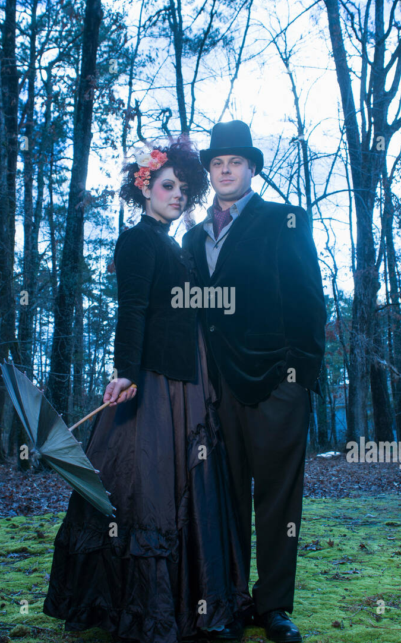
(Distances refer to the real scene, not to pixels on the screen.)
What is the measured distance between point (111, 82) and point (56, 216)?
6.16 metres

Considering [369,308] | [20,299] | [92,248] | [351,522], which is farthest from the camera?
[92,248]

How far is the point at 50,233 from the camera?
566 inches

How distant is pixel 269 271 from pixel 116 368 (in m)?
0.86

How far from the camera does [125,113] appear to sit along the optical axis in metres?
12.8

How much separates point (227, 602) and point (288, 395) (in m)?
0.91

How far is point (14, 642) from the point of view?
2.40m

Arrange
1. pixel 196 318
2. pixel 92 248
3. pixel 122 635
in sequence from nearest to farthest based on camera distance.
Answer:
pixel 122 635 → pixel 196 318 → pixel 92 248

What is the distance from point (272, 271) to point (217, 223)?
1.52 feet

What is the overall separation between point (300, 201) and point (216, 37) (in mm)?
4500

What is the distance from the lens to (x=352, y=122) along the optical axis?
40.4ft

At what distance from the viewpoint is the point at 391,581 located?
3.23m

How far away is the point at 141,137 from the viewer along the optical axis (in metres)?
13.7

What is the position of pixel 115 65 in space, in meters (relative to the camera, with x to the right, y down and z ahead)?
(-2.00, -6.02, 13.12)

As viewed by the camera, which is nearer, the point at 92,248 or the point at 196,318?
the point at 196,318

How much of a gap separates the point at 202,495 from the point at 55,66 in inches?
541

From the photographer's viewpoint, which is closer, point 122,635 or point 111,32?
point 122,635

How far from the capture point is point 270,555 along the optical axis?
2.45 m

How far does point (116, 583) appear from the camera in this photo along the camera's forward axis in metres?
2.28

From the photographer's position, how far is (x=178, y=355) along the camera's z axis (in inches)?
101

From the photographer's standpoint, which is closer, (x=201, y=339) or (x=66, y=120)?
(x=201, y=339)

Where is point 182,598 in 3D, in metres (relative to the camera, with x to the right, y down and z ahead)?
(-0.07, 1.13, 2.25)

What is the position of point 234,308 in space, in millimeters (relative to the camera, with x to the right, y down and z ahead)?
(167, -62, 2680)
